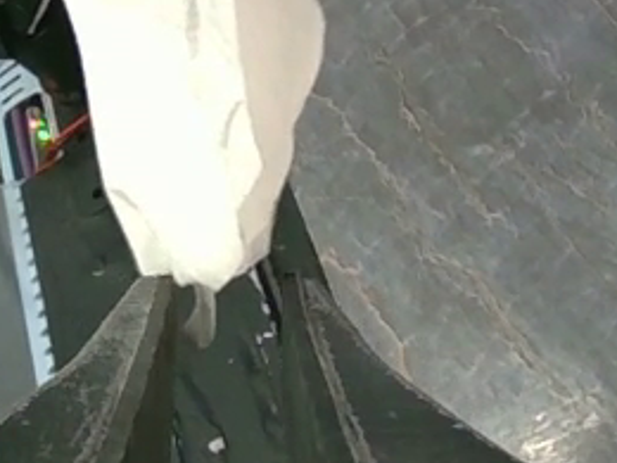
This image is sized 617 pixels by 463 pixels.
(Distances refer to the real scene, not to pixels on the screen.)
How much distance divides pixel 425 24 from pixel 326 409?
40.5 centimetres

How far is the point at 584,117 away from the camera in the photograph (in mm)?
425

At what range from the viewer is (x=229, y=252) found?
109 millimetres

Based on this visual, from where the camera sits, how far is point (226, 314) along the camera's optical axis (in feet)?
1.534

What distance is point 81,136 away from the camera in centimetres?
53.9

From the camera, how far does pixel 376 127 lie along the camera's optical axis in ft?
1.543

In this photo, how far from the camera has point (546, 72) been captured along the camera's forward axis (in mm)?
441

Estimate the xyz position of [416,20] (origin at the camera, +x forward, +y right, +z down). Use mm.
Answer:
(483, 50, -100)

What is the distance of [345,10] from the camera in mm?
505

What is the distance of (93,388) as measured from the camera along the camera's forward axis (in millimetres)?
100

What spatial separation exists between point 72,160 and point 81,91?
0.038 meters

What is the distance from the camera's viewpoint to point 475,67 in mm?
459

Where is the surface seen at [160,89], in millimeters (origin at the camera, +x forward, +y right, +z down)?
(105, -15, -15)

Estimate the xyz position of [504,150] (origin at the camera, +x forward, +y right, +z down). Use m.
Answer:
(0.436, 0.082, -0.034)

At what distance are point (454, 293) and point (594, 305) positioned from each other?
56 mm
